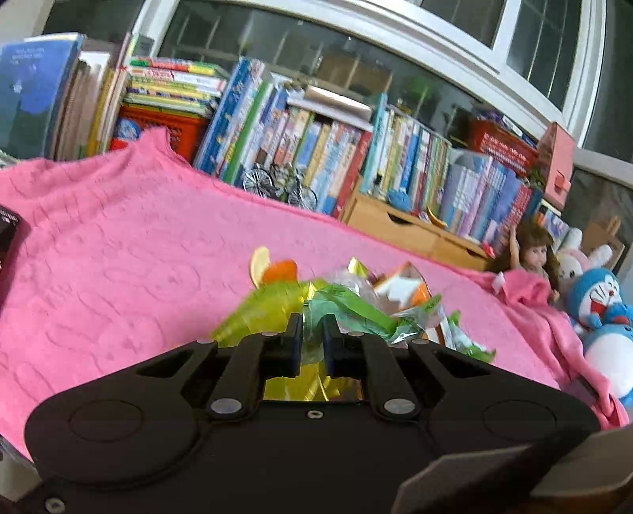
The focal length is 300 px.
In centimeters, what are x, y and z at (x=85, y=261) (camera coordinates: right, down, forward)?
(-24.6, 1.3, 24.8)

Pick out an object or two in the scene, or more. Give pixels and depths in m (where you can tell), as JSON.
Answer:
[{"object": "gold foil bag", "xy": [257, 316], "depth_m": 0.220}, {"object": "crumpled green wrapper", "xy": [350, 308]}]

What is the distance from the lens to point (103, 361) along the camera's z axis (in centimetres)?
17.3

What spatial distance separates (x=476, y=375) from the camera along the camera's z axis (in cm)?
7.0

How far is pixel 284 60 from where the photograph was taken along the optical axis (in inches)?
30.91

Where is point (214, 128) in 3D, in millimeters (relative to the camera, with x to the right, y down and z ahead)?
(-217, -264, 581)

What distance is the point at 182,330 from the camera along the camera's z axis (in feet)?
0.788

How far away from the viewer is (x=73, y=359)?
158 mm

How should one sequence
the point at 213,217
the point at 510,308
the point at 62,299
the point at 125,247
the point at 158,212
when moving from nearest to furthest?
the point at 62,299
the point at 125,247
the point at 158,212
the point at 213,217
the point at 510,308

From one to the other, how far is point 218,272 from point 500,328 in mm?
526

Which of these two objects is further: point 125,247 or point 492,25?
point 492,25

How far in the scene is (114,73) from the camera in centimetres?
42.3

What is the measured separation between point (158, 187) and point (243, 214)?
0.168 meters

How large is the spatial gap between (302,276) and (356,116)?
416 mm

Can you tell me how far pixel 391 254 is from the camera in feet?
2.095

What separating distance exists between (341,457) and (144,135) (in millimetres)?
650

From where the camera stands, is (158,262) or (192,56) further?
(192,56)

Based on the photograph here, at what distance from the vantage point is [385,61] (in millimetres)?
767
